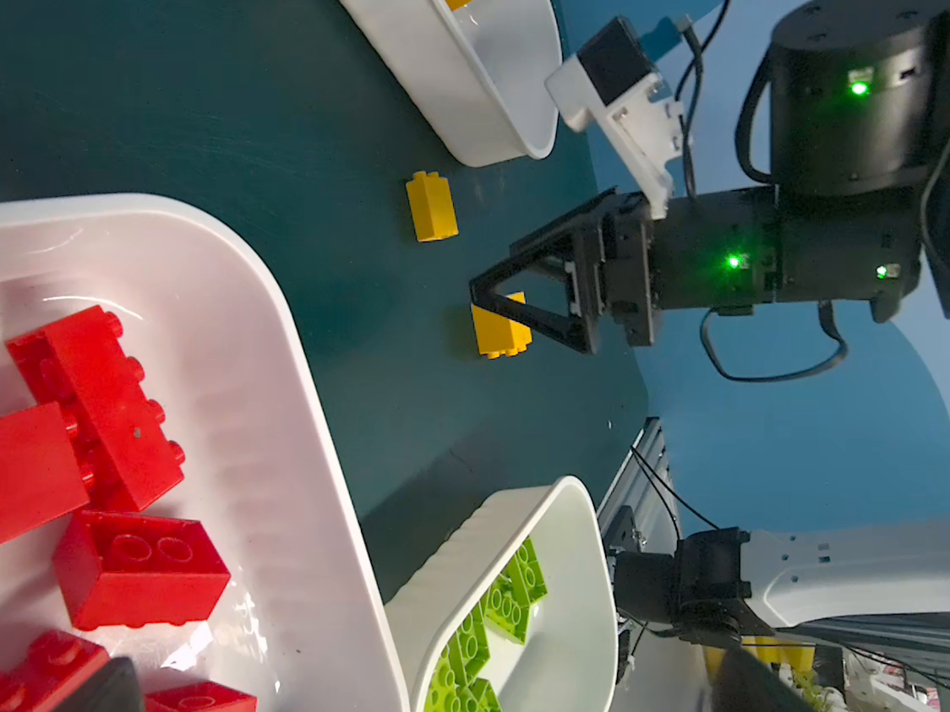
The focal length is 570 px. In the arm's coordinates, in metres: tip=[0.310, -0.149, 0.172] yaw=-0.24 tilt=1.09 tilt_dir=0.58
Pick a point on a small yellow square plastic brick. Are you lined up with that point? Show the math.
Small yellow square plastic brick: pixel (425, 189)
Going straight down, the gripper lands at: (60, 586)
Offset right in the image: about 0.192 m
Offset up in the image: about 0.205 m
Image right, in the arm's axes = (cos(yaw), sin(yaw)) = (cos(-0.24), sin(-0.24)) = (0.971, -0.238)
Image up, in the arm's axes = (-sin(yaw), cos(yaw)) = (0.238, 0.971)
Move = offset right * image right + offset up * image up = 0.192 * (0.971, -0.238) + 0.205 * (0.238, 0.971) = (0.235, 0.153) m
Target = tip + move = (0.310, -0.149) + (0.235, 0.153) = (0.545, 0.004) m
Distance to move = sqrt(0.235^2 + 0.153^2) = 0.280 m
Lined up (within 0.02 m)? 0.280 >= 0.02, so no
